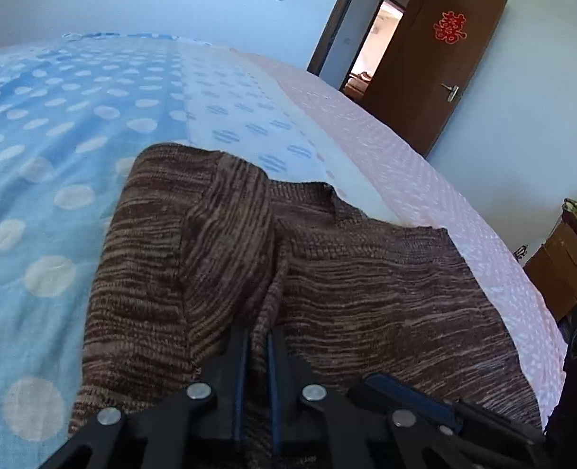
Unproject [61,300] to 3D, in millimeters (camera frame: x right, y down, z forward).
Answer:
(-109, 30, 106)

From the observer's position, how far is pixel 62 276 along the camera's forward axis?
11.6 cm

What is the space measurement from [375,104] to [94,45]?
8.110ft

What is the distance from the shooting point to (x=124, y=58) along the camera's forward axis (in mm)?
471

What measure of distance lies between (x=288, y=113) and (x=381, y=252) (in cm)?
32.4

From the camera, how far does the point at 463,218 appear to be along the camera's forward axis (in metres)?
0.441

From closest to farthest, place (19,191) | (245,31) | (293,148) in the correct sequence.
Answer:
(19,191) → (293,148) → (245,31)

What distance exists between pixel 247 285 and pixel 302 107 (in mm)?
482

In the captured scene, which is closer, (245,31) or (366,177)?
(366,177)

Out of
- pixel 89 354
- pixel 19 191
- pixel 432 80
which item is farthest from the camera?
pixel 432 80

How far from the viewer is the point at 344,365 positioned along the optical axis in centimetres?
13.2

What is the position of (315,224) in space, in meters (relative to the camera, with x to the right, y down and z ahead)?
(0.020, -0.008, 0.222)

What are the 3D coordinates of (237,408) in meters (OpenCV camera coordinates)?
(-0.013, 0.046, 0.067)

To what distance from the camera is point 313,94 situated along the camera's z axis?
664mm

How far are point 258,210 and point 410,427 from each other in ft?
0.407

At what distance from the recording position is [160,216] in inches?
5.12

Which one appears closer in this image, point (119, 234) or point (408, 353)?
point (119, 234)

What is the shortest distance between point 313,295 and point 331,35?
4.185 meters

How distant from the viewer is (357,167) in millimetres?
382

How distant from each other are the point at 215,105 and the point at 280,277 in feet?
1.006

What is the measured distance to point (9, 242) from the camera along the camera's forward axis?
0.368 feet

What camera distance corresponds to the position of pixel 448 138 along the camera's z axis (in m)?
1.962

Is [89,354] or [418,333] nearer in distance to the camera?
[89,354]
